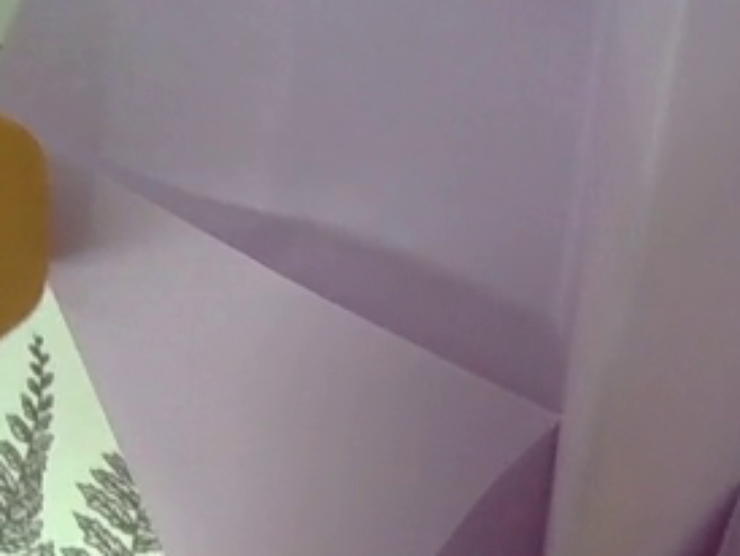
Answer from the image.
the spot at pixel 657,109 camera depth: 10.0 centimeters.
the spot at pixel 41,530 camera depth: 13.4 centimeters.
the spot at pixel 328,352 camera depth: 11.7 centimeters.
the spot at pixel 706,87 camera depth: 10.0 centimeters.
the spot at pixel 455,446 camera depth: 11.1 centimeters.
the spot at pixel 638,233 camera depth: 10.1 centimeters.
